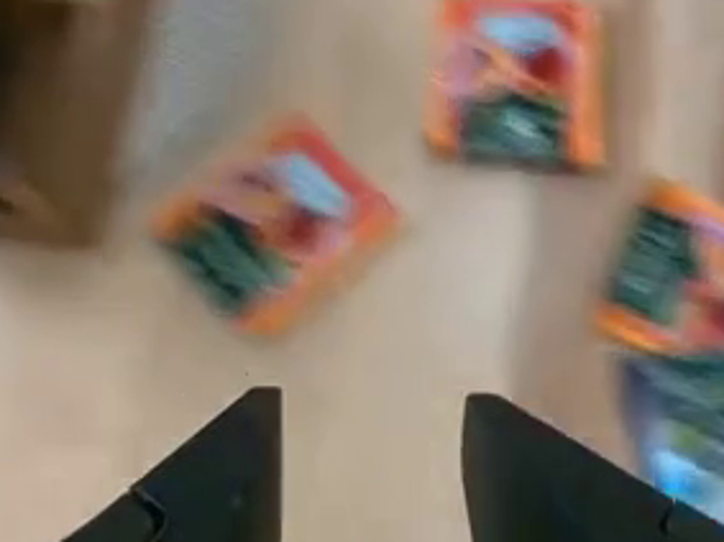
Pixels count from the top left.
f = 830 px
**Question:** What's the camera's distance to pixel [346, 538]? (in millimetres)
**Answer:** About 287 millimetres.

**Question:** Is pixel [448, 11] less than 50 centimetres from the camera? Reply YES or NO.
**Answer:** YES

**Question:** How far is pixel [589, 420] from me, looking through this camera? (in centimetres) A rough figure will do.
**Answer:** It's about 30 centimetres away.

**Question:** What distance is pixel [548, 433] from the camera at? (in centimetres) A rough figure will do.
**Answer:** It's about 9 centimetres away.

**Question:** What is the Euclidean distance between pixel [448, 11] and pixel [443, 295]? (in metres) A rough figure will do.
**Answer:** Looks like 0.13 metres.

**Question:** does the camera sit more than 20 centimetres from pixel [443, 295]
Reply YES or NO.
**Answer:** YES

